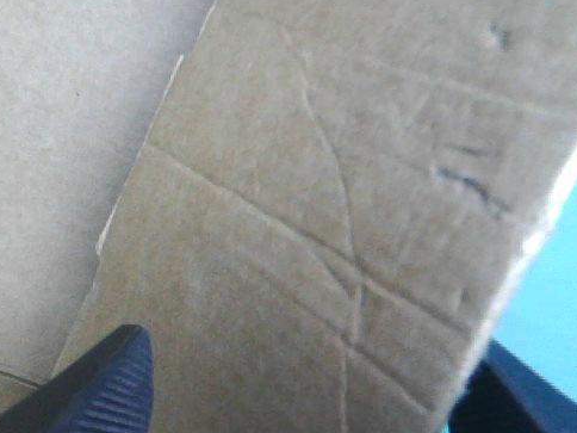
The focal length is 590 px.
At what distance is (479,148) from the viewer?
104 mm

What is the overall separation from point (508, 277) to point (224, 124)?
0.243ft

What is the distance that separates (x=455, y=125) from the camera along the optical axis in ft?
0.352

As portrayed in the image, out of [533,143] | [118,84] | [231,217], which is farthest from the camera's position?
[118,84]

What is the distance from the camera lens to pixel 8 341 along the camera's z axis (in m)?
0.191

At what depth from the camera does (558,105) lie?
9.8cm

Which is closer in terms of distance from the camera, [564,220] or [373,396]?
[373,396]

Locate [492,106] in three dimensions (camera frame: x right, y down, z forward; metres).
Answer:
(0.036, -0.019, 0.104)

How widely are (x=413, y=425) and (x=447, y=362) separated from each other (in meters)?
0.013

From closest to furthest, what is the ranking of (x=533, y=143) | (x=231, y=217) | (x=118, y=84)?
(x=533, y=143) < (x=231, y=217) < (x=118, y=84)

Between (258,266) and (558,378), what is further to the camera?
(558,378)

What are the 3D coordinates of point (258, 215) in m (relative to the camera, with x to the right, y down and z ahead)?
(-0.007, 0.000, 0.128)

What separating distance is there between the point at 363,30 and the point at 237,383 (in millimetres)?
78

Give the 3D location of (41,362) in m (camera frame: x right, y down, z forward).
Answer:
(-0.079, 0.047, 0.192)

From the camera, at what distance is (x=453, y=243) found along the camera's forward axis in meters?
0.103

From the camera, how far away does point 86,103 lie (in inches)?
7.05

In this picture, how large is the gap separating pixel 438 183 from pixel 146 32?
110 mm

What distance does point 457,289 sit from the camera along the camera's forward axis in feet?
0.332

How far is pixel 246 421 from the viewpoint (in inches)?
4.78

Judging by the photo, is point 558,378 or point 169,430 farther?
point 558,378

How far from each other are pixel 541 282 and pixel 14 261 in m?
0.174

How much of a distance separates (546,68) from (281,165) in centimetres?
5.5

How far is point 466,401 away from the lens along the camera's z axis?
0.360 feet
